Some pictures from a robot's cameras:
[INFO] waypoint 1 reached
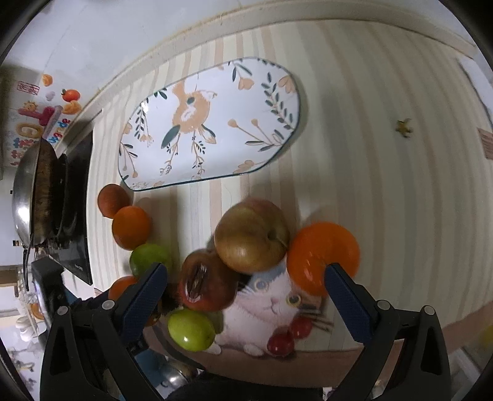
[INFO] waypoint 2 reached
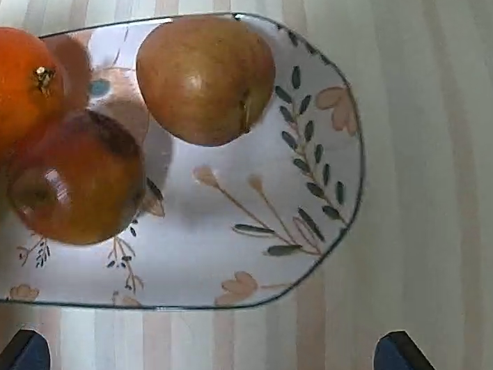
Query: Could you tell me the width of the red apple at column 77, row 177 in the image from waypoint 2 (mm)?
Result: 64
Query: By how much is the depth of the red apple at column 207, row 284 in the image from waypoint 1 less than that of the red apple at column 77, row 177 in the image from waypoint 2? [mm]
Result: 25
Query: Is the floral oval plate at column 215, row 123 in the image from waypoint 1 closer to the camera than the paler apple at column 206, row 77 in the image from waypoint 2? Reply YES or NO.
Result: NO
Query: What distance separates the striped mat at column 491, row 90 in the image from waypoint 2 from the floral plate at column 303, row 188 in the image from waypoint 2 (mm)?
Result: 148
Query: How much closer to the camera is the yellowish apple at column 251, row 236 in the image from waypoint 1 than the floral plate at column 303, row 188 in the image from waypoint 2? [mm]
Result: 75
